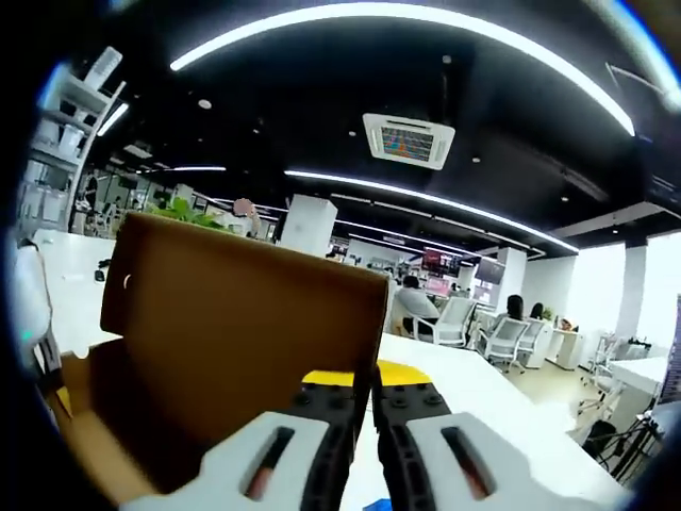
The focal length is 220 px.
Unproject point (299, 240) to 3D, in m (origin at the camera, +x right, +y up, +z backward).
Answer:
(-1.301, 0.433, -4.834)

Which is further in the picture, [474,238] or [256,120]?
[474,238]

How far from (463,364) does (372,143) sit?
2.481m

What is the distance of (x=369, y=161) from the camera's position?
3.201 m

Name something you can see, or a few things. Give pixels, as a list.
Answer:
- brown lid (245,341)

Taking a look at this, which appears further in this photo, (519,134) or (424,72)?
(519,134)

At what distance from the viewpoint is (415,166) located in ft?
10.010

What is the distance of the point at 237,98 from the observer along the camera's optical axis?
6.442 ft

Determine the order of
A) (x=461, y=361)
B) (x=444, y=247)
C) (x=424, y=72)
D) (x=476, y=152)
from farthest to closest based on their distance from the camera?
(x=444, y=247)
(x=476, y=152)
(x=424, y=72)
(x=461, y=361)

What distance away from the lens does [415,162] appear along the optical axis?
260.2 centimetres

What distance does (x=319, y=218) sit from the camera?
479.9 cm

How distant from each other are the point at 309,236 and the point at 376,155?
2.630 metres

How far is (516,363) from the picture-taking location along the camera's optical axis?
107.78 inches

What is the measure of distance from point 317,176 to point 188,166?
3283 mm

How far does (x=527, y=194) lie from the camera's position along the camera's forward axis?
106.15 inches

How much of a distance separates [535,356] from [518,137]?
334.3cm

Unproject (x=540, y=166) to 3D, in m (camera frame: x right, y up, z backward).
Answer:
(2.355, 1.207, -2.000)

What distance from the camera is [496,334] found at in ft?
7.058
